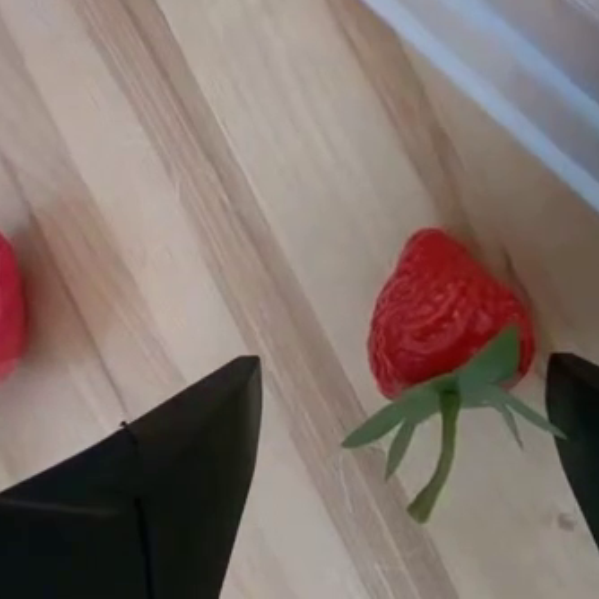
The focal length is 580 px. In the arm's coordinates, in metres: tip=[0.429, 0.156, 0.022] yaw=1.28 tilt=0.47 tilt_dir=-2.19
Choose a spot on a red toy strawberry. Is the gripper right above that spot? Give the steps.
Red toy strawberry: pixel (449, 332)
Spot straight below the gripper: (403, 377)
Error right in the image ≈ 0.009 m
Error up in the image ≈ 0.011 m
Image right, in the arm's axes = (cos(yaw), sin(yaw)) = (cos(1.28), sin(1.28)) = (0.287, 0.958)
Image up, in the arm's axes = (-sin(yaw), cos(yaw)) = (-0.958, 0.287)
Move = error right * image right + error up * image up = 0.009 * (0.287, 0.958) + 0.011 * (-0.958, 0.287) = (-0.008, 0.012) m
New position = tip + move = (0.429, 0.156) + (-0.008, 0.012) = (0.421, 0.168) m
Distance to move = sqrt((-0.008)^2 + 0.012^2) = 0.014 m
Lined up (within 0.02 m)? 0.014 < 0.02, so yes
